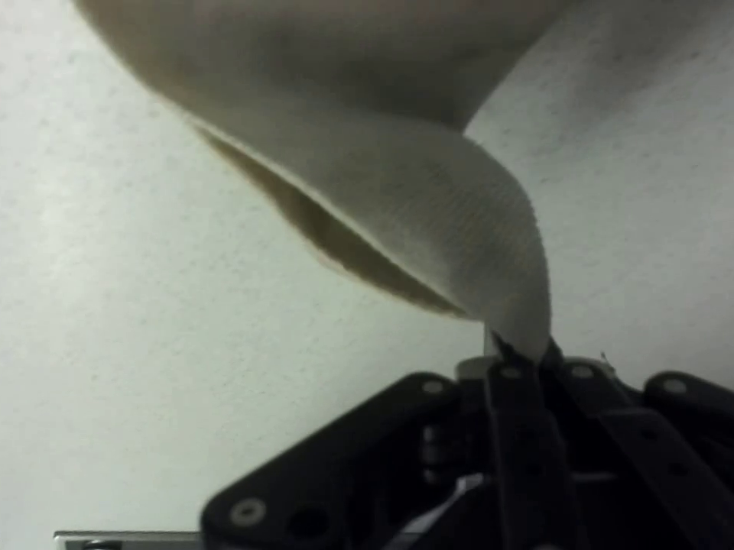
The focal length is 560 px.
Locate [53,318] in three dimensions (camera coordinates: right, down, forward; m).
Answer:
(-0.163, 0.023, 0.305)

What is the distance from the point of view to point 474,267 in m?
0.14

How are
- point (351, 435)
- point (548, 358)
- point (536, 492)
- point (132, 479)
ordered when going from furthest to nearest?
point (132, 479)
point (548, 358)
point (351, 435)
point (536, 492)

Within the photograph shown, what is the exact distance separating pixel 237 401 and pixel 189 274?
0.472 feet

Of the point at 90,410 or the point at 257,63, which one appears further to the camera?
the point at 90,410

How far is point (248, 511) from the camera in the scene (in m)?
0.09

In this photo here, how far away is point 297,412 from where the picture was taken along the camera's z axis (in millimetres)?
415

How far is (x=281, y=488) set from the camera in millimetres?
92

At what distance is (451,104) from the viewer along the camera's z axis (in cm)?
19.2

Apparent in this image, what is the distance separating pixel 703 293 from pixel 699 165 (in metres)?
0.11

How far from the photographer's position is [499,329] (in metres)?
0.14

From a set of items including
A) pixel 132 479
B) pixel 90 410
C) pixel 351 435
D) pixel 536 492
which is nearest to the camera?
pixel 536 492

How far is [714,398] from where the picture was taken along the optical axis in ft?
0.36

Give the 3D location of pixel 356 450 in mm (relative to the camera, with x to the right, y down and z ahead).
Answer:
(-2, 31, 101)

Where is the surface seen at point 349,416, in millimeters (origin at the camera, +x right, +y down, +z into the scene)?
(-3, 28, 111)

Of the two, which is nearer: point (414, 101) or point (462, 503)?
point (462, 503)

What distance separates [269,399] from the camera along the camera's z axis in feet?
1.30

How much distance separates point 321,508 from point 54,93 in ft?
0.59

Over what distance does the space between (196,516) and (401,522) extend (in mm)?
566

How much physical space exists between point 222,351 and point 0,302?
0.11m

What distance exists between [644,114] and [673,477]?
0.17 meters

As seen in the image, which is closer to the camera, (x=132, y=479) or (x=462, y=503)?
(x=462, y=503)

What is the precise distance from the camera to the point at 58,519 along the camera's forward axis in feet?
1.91
